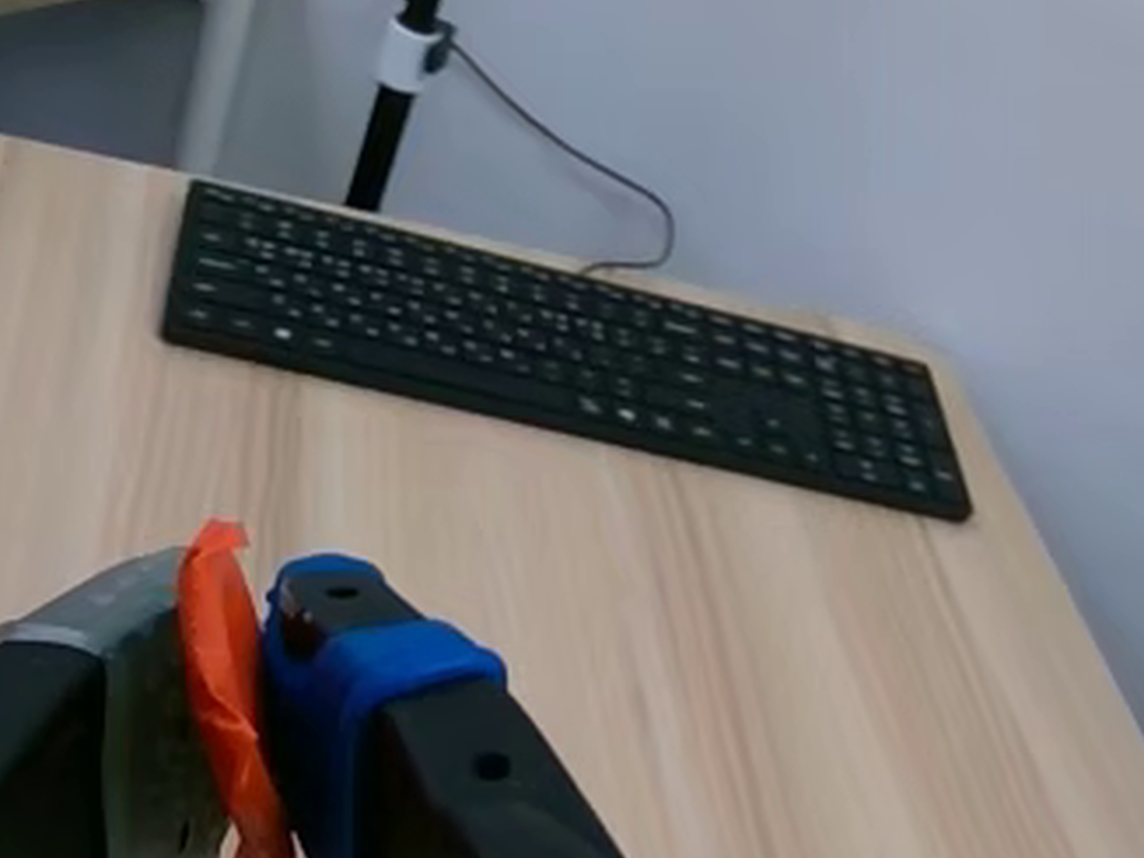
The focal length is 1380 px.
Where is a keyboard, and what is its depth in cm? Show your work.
Pixel: (578, 351)
Endpoints: (171, 258), (949, 437)
Size in the image = √((949 − 171)² + (437 − 258)²) = 798 px
Actual size ≈ 40.7 cm
Distance from the camera = focal length × actual size / size in the image = 1380 × 40.7 / 798 = 70.4 cm
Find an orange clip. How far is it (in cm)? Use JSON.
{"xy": [236, 695], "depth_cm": 11.3}
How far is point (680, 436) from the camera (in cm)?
65.9
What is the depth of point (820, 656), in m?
0.59
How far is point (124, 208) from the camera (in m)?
0.68
